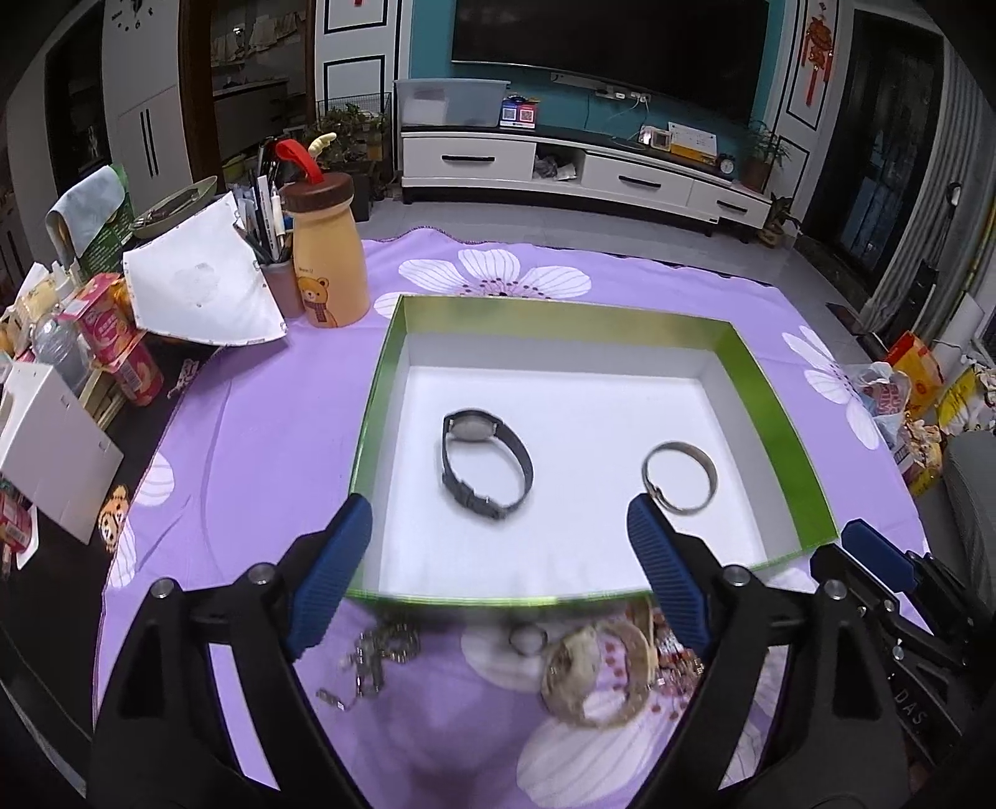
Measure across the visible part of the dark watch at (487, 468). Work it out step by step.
Real size ≈ 6.8 cm
Endpoints: (487, 412), (487, 516)
Apparent size = 516 − 412 = 104 px
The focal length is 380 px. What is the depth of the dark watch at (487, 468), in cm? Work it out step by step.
Depth = focal length × real size ÷ apparent size = 380 × 6.8 ÷ 104 = 24.8 cm
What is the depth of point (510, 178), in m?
1.572
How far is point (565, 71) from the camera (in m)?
1.349
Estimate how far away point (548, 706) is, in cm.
14.6
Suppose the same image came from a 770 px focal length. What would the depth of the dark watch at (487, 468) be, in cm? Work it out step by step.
Depth = focal length × real size ÷ apparent size = 770 × 6.8 ÷ 104 = 50.3 cm
